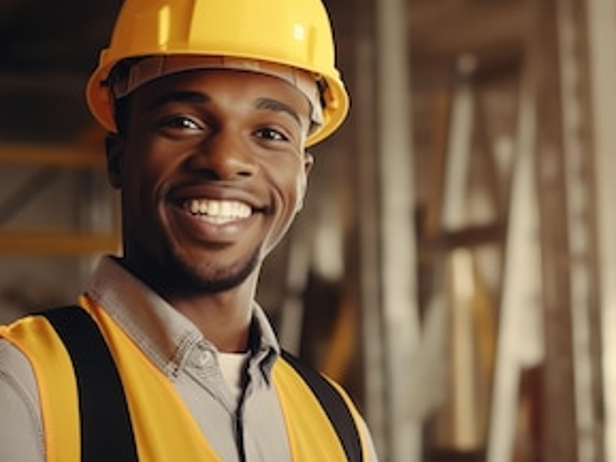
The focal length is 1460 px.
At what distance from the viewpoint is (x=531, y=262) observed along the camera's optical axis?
14.9m

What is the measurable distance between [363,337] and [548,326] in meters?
1.89

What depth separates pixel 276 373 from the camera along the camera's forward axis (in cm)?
240

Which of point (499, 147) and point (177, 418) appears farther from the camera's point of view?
point (499, 147)

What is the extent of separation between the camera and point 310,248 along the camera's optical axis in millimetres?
12203

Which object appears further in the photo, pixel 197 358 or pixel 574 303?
pixel 574 303

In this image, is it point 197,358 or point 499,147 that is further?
point 499,147

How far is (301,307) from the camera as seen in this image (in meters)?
11.7

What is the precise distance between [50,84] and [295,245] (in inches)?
98.4

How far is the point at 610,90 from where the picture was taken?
5.85 meters

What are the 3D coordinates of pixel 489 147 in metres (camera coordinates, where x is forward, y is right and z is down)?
(8.40, 1.05, -0.48)

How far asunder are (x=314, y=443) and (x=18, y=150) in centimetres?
782

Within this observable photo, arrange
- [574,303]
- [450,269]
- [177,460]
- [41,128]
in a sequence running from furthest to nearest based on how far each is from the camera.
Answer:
[41,128]
[450,269]
[574,303]
[177,460]

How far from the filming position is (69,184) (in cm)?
1712

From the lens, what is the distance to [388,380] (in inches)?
299

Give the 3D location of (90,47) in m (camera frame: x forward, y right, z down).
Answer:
(12.64, -1.85, -1.56)

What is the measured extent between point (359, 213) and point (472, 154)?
907 cm

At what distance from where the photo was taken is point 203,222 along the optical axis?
2.15 metres

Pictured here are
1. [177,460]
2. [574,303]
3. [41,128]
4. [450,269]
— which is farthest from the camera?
[41,128]

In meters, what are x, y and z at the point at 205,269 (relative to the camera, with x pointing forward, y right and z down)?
(2.21, -0.15, 0.06)

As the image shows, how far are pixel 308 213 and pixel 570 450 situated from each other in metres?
9.92

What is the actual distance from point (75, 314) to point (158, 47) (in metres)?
0.42

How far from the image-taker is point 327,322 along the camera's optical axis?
38.4 ft
